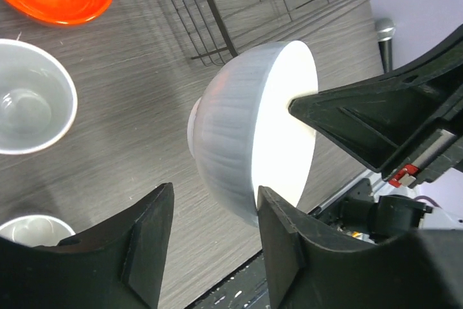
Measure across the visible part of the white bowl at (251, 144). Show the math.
Real span: about 9.8 cm
Edges: (248, 222), (254, 47)
Span in pixels = sqrt((254 - 248)^2 + (222 - 47)^2) = 175 px
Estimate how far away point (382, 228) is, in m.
0.457
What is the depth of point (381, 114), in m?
0.193
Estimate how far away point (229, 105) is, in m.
0.143
